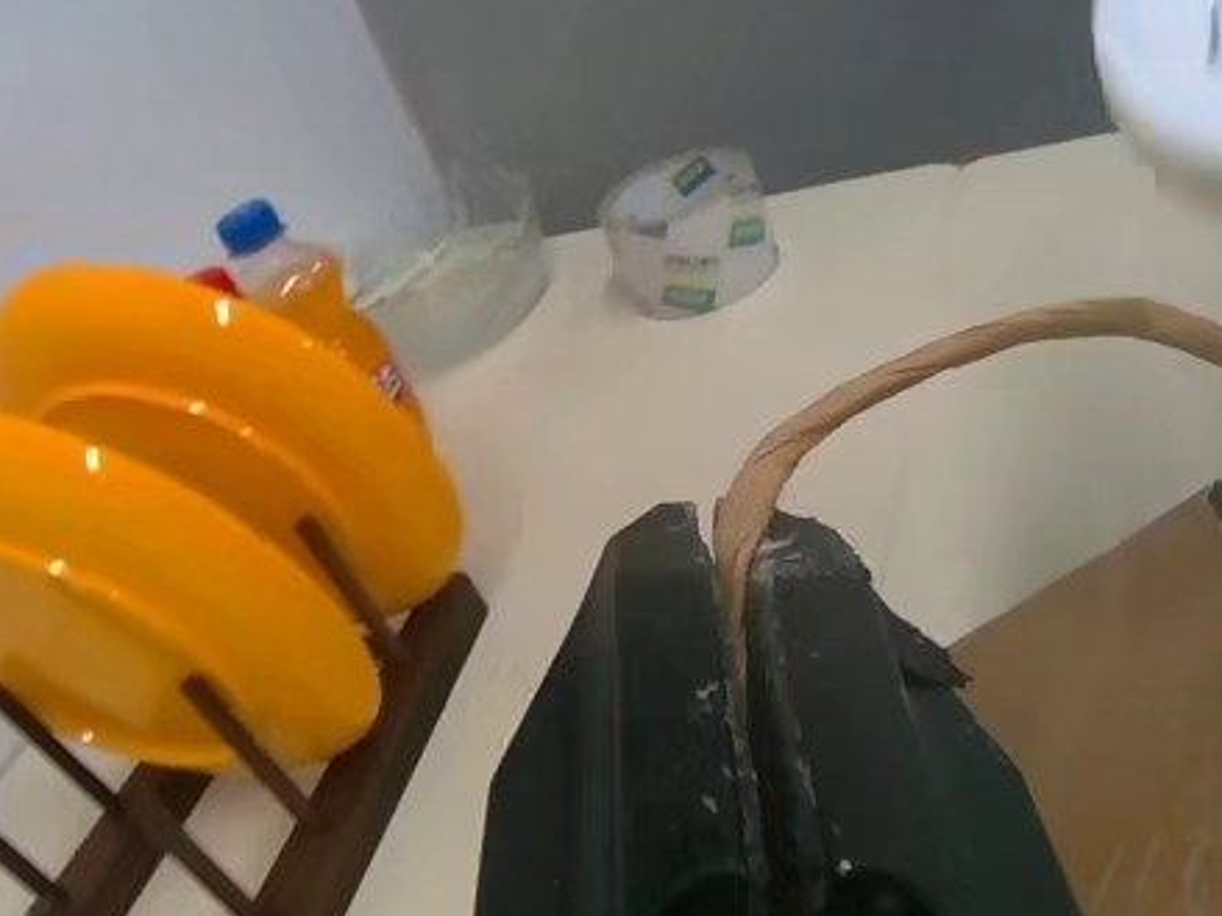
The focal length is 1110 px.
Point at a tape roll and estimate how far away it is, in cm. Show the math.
Pixel: (683, 229)
Edges: (611, 255), (767, 214)
Size in the image = √((767 − 611)² + (255 − 214)²) = 161 px
True size ≈ 8.7 cm
Distance from the camera = focal length × true size / size in the image = 1110 × 8.7 / 161 = 60.0 cm
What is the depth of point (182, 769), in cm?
40.0
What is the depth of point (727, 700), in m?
0.067
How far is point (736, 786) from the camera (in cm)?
6.2
